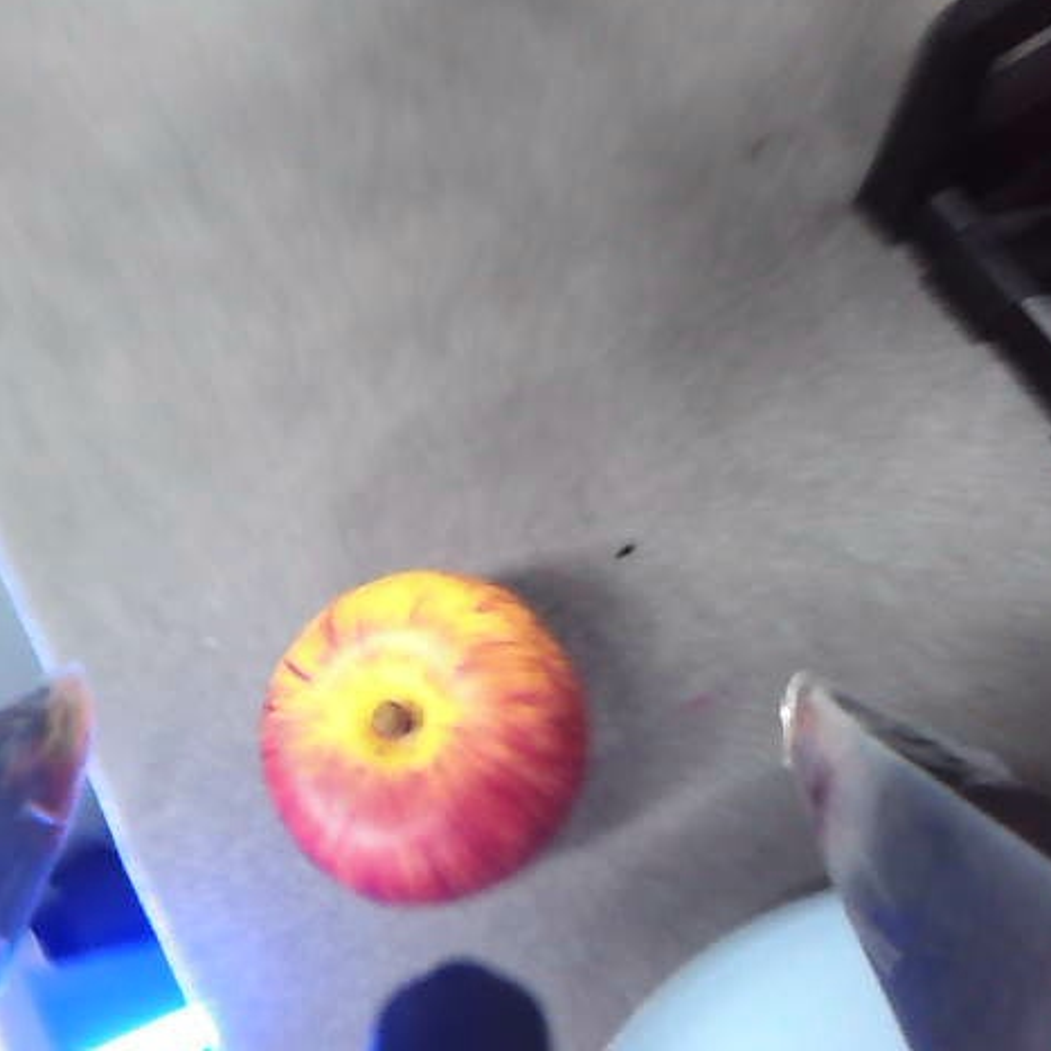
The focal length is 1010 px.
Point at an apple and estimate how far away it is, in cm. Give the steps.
Position in the image: (424, 732)
Opposite edges: (351, 592), (496, 882)
Apparent size = sqrt((496 - 351)**2 + (882 - 592)**2) = 324 px
Real size ~ 6.5 cm
Distance = focal length * real size / apparent size = 1010 * 6.5 / 324 = 20.3 cm
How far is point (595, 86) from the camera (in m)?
0.304
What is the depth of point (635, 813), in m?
0.248
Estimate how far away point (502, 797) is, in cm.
19.6
